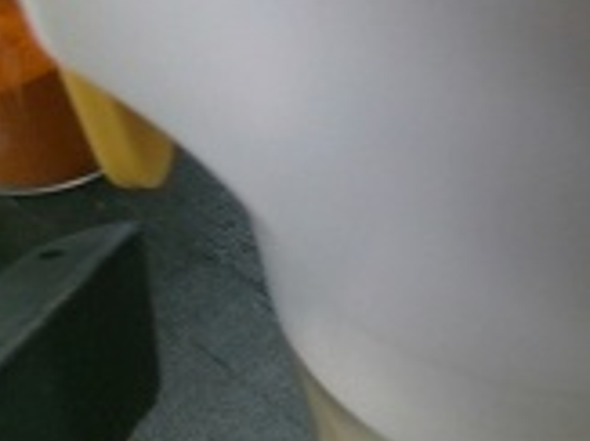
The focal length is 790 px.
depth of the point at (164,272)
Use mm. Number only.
196
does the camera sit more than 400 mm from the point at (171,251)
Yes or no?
No.
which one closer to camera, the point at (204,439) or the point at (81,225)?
point at (204,439)
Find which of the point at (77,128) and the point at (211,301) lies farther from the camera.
point at (77,128)
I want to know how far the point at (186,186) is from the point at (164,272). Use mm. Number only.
30
